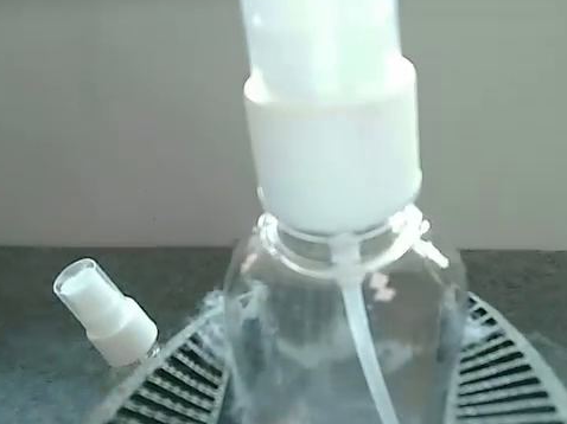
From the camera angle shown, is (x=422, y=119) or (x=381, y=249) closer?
(x=381, y=249)

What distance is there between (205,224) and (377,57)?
0.39m

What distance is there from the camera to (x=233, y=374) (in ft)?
0.34

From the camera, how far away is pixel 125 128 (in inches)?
16.65

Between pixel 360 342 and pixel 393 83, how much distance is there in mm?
44

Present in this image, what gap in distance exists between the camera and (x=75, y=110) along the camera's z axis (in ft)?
1.39

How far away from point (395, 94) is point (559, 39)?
31.4 cm

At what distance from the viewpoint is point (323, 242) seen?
0.09 m

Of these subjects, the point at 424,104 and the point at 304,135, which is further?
the point at 424,104

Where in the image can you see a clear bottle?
(337, 323)

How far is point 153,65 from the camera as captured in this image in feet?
1.28

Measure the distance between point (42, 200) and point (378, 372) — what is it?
1.457 ft

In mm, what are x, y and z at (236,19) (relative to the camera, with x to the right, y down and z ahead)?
(-31, -129, 363)

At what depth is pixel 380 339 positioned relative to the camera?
93 mm

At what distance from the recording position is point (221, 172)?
42.9 cm

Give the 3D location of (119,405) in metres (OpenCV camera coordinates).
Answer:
(-0.027, 0.032, 0.091)

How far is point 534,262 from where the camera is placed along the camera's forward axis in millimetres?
408

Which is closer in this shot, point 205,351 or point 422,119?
point 205,351
